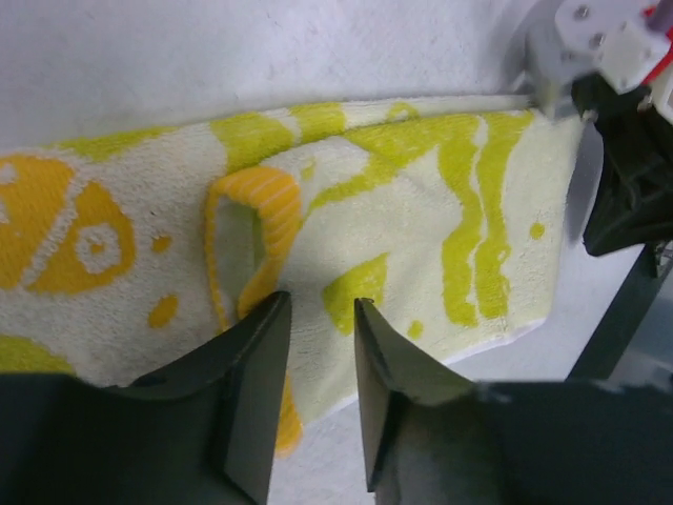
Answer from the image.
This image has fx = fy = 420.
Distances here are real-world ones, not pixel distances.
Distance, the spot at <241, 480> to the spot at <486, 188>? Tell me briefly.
Estimated: 6.3 in.
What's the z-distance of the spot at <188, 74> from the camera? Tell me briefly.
The spot at <188, 74> sits about 4.5 in away.
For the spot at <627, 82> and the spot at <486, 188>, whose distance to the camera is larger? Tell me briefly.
The spot at <486, 188> sits farther back.
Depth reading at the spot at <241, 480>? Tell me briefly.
Depth: 3.0 in.
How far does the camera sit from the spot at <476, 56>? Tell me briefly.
Looks like 7.1 in.
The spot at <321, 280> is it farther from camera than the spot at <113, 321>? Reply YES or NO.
YES.
